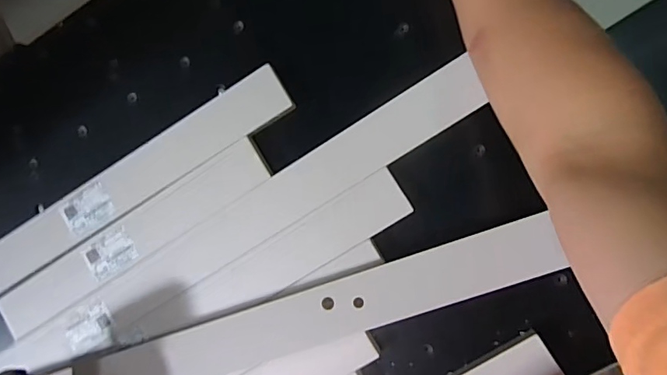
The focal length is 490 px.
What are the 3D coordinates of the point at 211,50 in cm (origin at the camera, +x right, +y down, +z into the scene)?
(-13.1, -14.6, 51.5)

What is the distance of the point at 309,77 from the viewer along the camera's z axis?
49.7 cm

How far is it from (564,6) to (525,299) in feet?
0.87

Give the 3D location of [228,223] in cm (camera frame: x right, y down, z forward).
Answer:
(-10.8, 3.7, 49.6)

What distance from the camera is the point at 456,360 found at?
480 millimetres

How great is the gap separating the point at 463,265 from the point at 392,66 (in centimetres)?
20.8

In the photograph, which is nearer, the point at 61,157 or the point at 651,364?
the point at 651,364

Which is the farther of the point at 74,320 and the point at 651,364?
the point at 74,320

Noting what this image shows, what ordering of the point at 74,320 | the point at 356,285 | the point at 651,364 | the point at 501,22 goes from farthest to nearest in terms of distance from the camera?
the point at 74,320
the point at 356,285
the point at 501,22
the point at 651,364

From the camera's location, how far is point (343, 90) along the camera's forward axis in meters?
0.49

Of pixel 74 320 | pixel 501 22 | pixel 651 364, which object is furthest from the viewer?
pixel 74 320

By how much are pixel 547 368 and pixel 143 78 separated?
49.6cm

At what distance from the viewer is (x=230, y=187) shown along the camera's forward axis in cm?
49.2

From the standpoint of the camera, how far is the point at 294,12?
50.2 centimetres

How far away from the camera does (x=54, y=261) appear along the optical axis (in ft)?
1.76

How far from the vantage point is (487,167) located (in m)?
0.48

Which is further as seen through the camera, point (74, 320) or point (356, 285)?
point (74, 320)

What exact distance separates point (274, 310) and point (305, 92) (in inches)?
8.78

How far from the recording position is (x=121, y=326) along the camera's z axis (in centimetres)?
51.5

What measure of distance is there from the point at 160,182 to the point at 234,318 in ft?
0.52

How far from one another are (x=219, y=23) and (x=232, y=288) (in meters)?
0.28

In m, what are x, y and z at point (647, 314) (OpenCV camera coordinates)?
(0.159, 0.064, 0.254)

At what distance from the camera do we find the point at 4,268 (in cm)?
54.6
